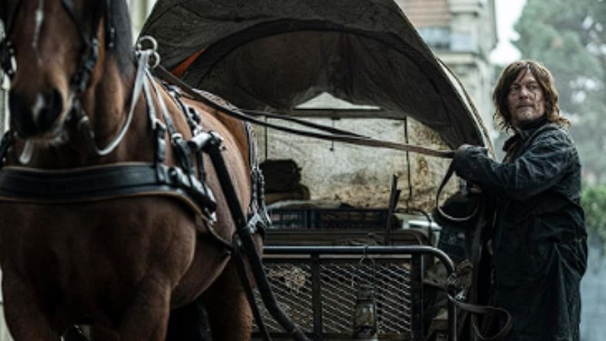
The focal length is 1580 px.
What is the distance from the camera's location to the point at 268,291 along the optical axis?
7.37 m

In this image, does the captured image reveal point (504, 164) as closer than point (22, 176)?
No

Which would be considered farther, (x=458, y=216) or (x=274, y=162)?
(x=274, y=162)

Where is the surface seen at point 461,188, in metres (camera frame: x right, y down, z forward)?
(0.87, 0.10, 8.69)

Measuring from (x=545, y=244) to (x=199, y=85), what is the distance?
2.93 metres

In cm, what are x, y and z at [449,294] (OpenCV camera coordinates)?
(78, 66, 842)

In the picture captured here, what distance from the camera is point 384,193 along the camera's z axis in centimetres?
1076

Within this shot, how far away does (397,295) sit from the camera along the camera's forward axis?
877cm

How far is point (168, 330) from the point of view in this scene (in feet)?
23.8

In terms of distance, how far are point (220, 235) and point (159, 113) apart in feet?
2.41

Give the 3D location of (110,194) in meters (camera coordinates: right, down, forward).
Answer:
(-0.70, 0.09, 5.76)

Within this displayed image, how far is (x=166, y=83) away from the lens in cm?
771

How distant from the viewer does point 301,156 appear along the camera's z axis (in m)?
10.8

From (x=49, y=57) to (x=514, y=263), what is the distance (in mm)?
3191

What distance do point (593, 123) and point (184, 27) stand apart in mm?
43887

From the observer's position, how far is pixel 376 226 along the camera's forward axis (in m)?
10.4

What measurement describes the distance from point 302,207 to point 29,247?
16.0 feet

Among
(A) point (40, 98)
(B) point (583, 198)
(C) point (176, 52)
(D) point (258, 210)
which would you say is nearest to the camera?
(A) point (40, 98)

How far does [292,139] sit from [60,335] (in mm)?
4996

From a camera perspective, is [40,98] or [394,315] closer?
[40,98]

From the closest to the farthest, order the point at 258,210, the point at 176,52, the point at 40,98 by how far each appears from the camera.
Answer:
the point at 40,98 < the point at 258,210 < the point at 176,52

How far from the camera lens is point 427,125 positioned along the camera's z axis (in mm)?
10348

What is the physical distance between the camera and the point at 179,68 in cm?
957
